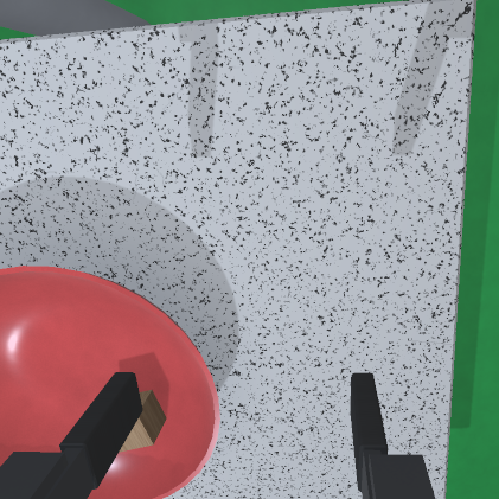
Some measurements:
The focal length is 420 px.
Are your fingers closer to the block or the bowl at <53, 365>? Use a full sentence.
Between the bowl and the block, the end-of-arm tool is nearest to the block.
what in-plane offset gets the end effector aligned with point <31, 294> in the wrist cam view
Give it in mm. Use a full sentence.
The sideways and vertical offset from the gripper's axis to point <31, 294> is 131 mm to the left and 10 mm up.
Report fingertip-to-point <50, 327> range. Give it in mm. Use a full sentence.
The gap from the gripper tips to point <50, 327> is around 156 mm.
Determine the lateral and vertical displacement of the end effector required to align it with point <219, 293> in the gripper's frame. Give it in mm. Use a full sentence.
Before approaching point <219, 293>, the arm must first move 28 mm to the left and 5 mm up.
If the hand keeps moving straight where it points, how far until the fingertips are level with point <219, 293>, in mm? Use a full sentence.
The approach depth from the fingertips to point <219, 293> is about 85 mm.
